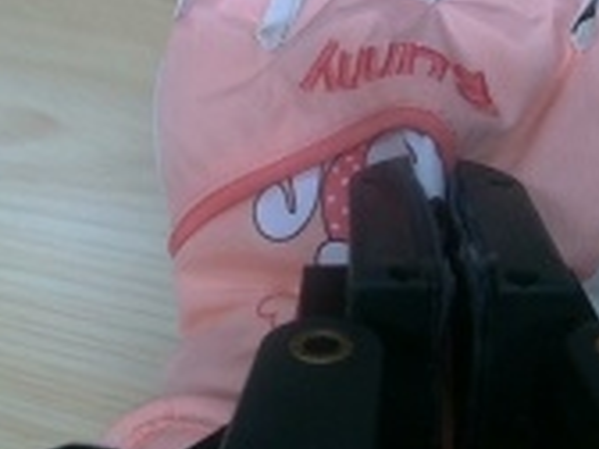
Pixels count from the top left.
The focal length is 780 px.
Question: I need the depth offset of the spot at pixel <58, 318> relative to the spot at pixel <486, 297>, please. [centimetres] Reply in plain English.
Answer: By about 10.7 centimeters.

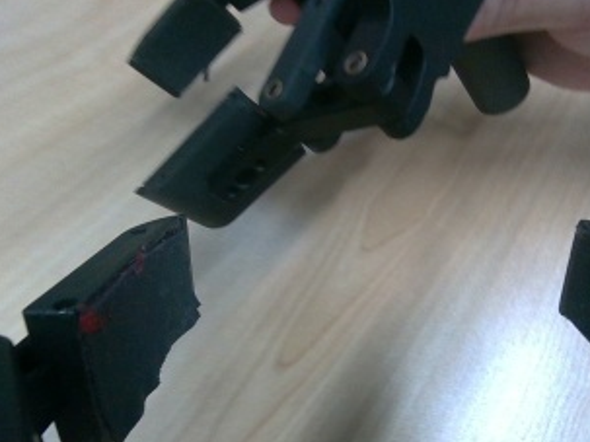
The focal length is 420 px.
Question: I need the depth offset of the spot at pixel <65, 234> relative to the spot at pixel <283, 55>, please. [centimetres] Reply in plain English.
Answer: By about 8.6 centimeters.

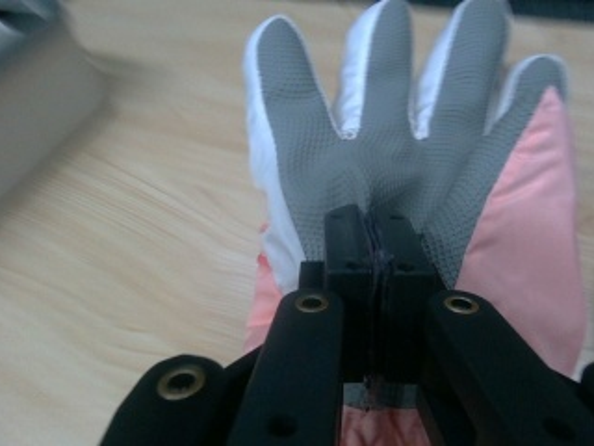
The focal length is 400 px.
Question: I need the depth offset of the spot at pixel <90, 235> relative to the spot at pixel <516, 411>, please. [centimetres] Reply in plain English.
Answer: By about 23.1 centimeters.

